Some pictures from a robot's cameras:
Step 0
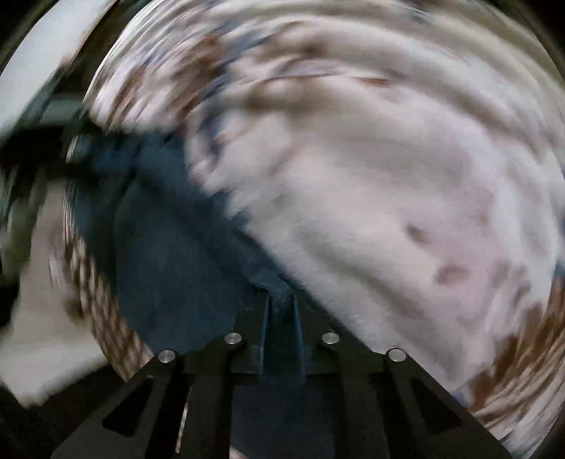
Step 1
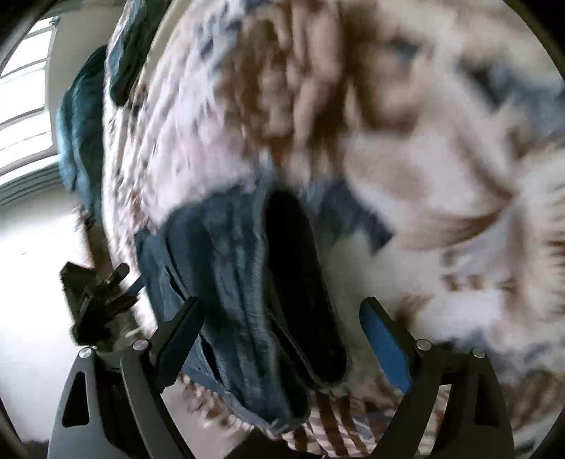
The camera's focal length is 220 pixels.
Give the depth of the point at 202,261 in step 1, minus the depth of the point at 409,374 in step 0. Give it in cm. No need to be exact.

5 centimetres.

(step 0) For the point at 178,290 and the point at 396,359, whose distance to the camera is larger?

The point at 178,290.

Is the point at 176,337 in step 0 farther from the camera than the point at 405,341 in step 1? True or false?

True.

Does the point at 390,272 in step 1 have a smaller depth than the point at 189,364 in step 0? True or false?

False.

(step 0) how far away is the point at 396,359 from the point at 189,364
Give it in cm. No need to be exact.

8 centimetres.

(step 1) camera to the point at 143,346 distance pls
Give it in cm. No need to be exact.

6 centimetres.

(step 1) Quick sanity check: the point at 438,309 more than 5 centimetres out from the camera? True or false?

True.

